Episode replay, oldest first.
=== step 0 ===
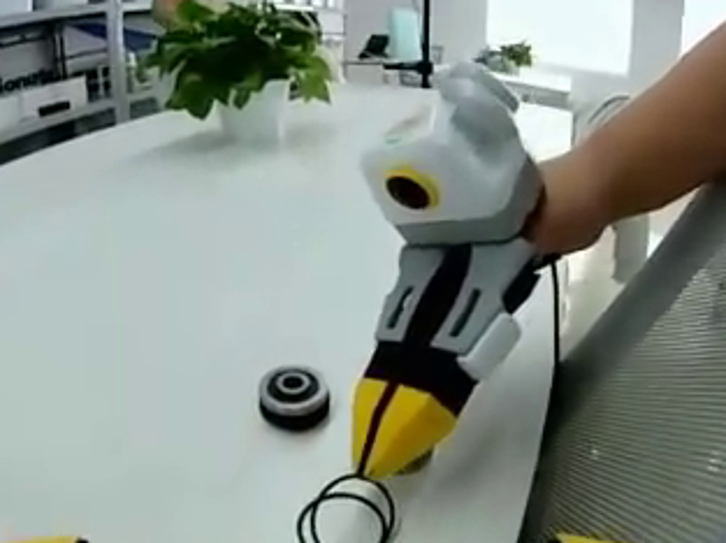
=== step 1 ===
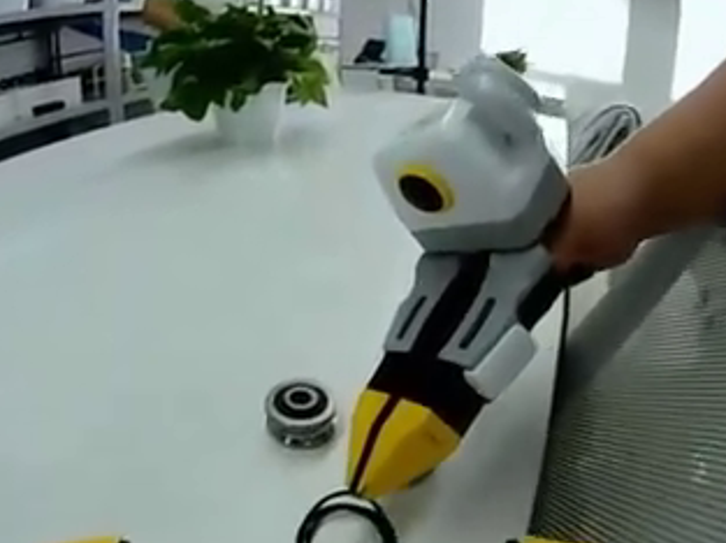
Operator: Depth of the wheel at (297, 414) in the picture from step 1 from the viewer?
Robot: Around 0.277 metres.
